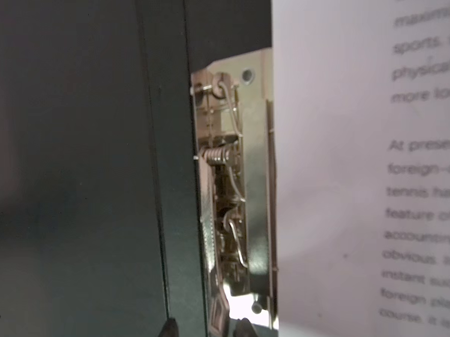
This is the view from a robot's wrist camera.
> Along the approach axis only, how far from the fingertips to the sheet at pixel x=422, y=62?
1.2 cm
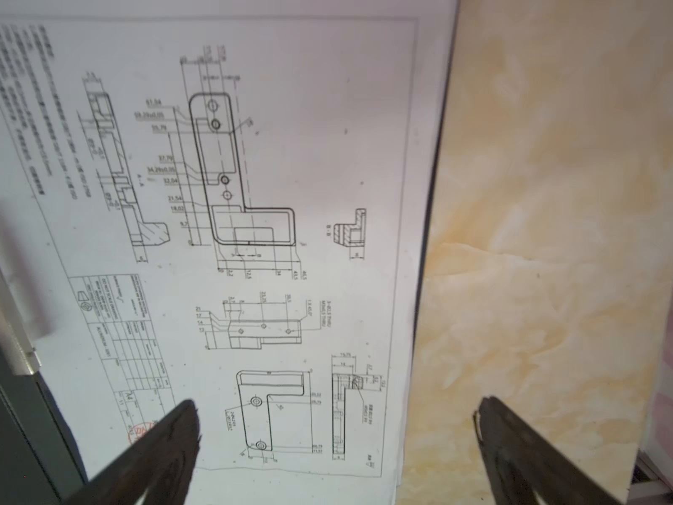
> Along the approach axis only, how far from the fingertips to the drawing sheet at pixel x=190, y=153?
7.2 cm
